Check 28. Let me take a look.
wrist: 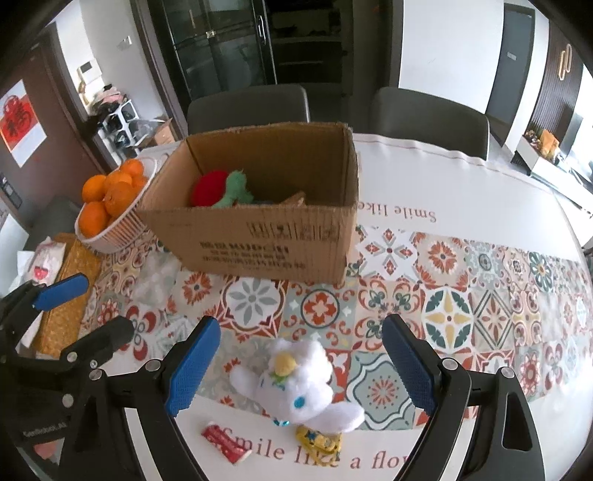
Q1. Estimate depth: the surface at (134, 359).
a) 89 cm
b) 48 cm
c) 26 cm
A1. c)

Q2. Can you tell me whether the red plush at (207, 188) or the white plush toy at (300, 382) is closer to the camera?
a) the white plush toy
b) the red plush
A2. a)

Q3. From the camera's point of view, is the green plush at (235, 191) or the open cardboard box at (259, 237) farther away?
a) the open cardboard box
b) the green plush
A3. b)

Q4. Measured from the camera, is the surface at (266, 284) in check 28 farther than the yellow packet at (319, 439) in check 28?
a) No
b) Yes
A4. b)

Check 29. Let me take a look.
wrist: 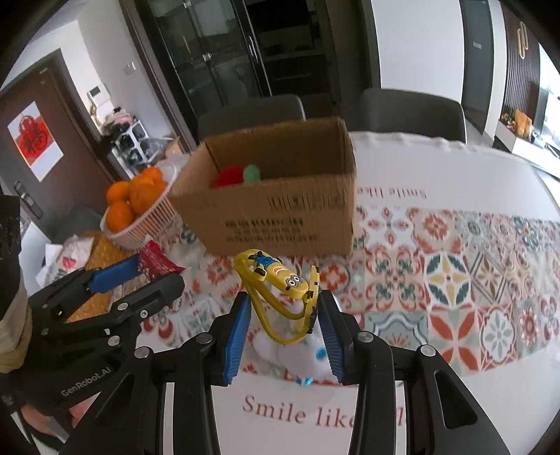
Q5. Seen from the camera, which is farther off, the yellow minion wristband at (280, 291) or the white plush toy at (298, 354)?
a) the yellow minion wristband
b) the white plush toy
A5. b)

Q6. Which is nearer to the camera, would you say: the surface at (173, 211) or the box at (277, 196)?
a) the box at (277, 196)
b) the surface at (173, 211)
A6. a)

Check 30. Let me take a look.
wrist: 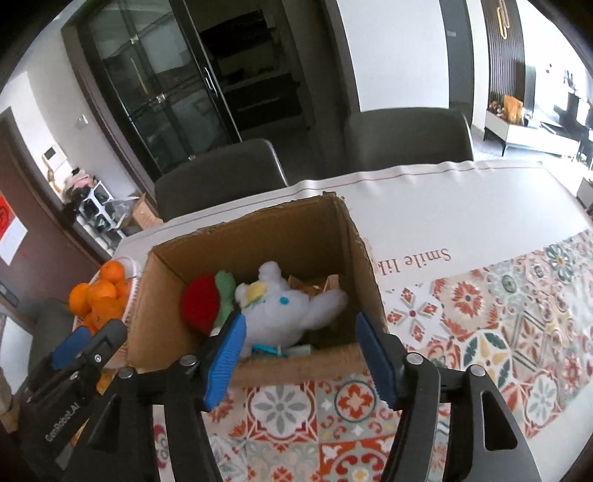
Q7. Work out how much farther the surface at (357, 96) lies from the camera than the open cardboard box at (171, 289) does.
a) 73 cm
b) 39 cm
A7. a)

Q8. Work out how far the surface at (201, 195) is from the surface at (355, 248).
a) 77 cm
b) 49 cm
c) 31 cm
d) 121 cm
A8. b)

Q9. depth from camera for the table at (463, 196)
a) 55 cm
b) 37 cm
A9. b)

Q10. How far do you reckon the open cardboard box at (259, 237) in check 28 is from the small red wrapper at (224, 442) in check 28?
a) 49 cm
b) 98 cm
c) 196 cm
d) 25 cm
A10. d)

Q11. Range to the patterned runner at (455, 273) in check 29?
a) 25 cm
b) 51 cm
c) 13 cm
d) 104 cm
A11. a)

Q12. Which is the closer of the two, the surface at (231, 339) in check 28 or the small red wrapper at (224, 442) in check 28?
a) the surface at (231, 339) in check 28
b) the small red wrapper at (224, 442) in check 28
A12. b)

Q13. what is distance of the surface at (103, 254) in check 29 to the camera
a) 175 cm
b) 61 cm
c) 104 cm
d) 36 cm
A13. d)

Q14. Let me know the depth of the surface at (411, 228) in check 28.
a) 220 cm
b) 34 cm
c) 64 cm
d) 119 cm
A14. b)

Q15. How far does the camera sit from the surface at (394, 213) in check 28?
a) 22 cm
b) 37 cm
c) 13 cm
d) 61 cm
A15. b)

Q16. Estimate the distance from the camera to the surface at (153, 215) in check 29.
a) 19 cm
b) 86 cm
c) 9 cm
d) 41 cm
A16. d)

